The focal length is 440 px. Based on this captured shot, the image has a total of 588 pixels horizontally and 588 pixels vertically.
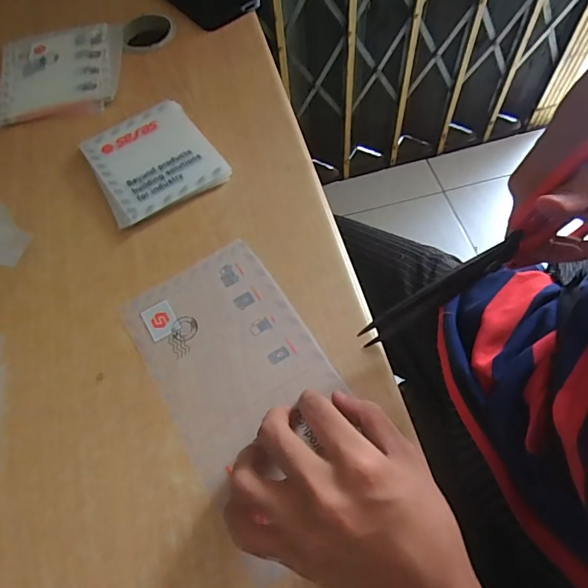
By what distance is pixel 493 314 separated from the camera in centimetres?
43.3

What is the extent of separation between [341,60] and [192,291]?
899 mm

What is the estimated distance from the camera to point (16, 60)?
1.494ft

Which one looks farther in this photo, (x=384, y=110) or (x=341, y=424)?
(x=384, y=110)

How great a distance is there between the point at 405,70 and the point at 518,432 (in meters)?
1.001

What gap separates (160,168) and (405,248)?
0.327 m

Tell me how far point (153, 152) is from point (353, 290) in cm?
21.4

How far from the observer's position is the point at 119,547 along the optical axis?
254 millimetres

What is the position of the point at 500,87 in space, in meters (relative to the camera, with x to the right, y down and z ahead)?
(0.588, -0.585, 1.248)

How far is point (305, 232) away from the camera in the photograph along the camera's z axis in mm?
348

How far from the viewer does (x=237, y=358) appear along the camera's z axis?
302mm

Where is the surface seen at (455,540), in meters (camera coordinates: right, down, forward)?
(0.078, 0.119, 0.207)

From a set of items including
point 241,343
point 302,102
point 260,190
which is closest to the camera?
point 241,343

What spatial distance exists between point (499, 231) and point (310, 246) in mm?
1064

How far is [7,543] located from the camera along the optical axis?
256 mm

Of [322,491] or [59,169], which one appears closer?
[322,491]

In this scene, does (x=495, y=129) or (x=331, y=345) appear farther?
(x=495, y=129)

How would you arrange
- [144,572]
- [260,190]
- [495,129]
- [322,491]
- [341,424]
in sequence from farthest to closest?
[495,129] > [260,190] > [144,572] > [341,424] > [322,491]

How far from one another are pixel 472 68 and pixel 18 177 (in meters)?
1.156

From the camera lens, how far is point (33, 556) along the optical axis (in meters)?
0.254

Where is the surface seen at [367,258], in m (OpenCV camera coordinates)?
(0.092, -0.044, 0.547)

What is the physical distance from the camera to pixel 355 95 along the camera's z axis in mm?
1114

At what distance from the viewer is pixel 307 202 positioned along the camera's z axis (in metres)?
0.362
